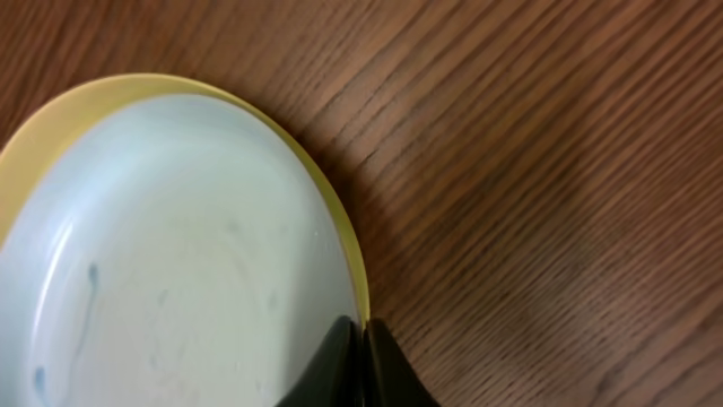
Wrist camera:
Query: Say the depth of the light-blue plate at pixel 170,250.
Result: 17 centimetres
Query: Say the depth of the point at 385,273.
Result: 16 centimetres
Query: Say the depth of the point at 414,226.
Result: 15 centimetres
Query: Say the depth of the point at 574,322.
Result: 15 centimetres
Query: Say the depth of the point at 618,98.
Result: 13 centimetres
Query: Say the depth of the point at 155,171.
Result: 16 centimetres
